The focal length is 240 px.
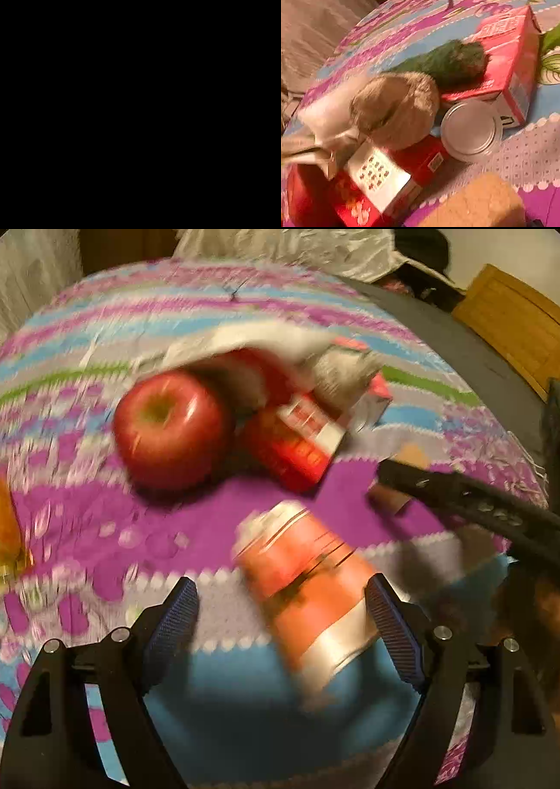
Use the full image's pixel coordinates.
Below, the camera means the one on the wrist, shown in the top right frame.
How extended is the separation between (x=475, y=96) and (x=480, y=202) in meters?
0.074

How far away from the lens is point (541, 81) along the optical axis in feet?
0.596

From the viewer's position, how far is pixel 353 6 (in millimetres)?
1899

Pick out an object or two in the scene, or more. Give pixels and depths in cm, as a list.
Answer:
- silver lid (470, 130): 15.7 cm
- pink carton (506, 60): 16.2 cm

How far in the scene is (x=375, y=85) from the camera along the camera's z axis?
0.143 m

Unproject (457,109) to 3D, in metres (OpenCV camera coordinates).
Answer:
(0.024, -0.003, 0.157)

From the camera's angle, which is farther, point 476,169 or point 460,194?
point 476,169

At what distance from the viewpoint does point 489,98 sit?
152mm

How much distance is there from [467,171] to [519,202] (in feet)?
0.216

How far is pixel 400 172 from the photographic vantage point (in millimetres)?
159

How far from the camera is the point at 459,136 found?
0.519 feet

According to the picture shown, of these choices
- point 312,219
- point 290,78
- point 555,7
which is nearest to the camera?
point 312,219

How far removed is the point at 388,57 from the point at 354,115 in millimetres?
342

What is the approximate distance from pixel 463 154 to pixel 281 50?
1527mm

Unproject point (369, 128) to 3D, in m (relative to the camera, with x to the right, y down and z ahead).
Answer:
(-0.031, 0.009, 0.146)

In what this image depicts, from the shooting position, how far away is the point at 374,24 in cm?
81.1

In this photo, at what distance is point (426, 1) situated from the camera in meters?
0.638

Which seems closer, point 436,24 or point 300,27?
point 436,24
